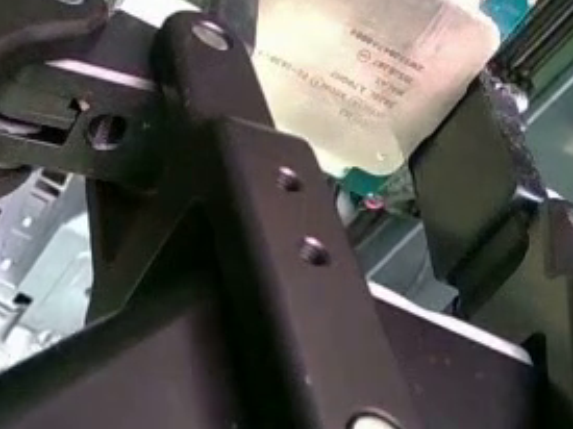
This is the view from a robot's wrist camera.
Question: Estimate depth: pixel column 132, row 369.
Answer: 2.7 inches

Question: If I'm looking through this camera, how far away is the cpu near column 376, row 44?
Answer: 5.6 inches

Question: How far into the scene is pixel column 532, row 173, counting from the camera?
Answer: 5.2 inches

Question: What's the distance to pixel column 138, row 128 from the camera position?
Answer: 4.1 inches

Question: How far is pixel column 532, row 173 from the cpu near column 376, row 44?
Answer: 1.3 inches

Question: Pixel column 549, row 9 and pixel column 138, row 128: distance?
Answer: 9.8 inches

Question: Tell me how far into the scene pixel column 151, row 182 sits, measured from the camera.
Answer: 4.3 inches

